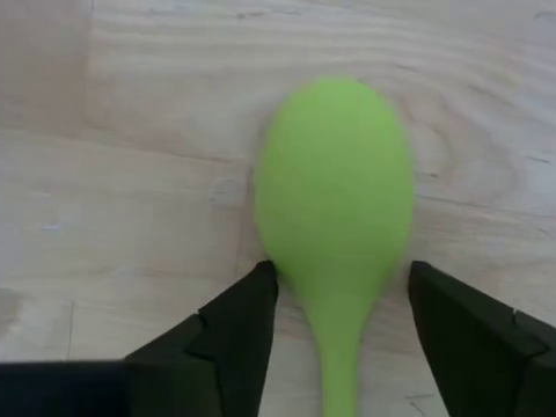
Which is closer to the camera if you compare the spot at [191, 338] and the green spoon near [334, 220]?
the spot at [191, 338]
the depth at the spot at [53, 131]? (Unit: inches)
3.6 in
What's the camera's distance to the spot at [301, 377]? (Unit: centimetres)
9.4 cm
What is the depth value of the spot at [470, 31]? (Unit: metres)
0.078 m
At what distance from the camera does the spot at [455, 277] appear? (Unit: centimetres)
8.6 cm
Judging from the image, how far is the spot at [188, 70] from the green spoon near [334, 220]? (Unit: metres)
0.048 m
